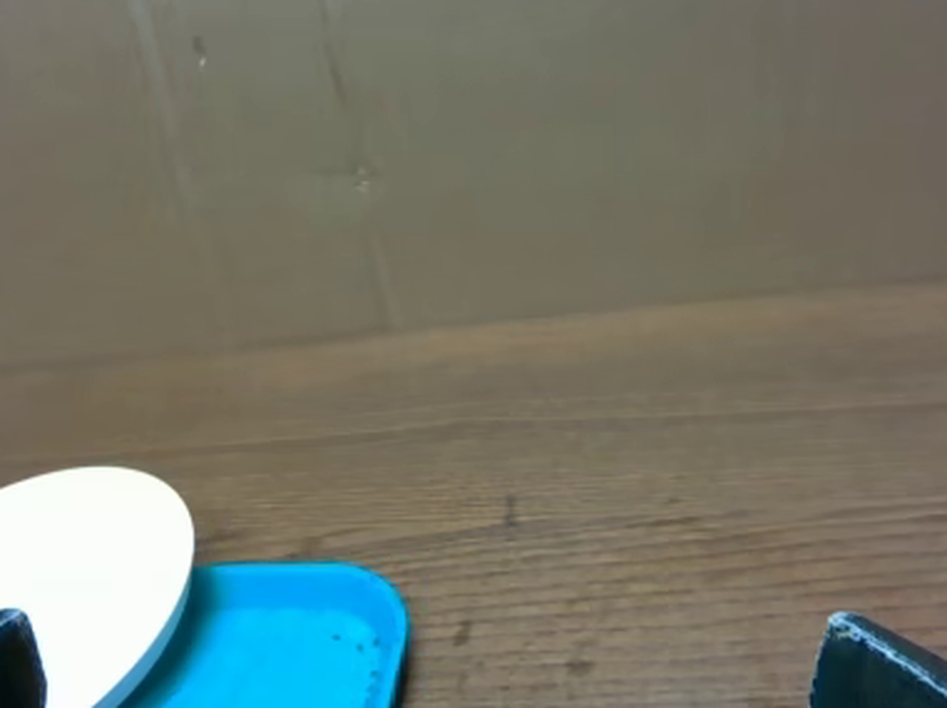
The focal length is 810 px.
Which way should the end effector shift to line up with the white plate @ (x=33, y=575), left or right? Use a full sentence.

For alignment with the white plate @ (x=33, y=575), the direction of travel is left.

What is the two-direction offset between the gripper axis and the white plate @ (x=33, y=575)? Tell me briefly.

Move 20.1 cm left and 20.0 cm down.

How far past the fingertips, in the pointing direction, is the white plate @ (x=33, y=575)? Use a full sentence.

In the pointing direction, the distance still to close between the jaws and the white plate @ (x=33, y=575) is 25.5 cm.

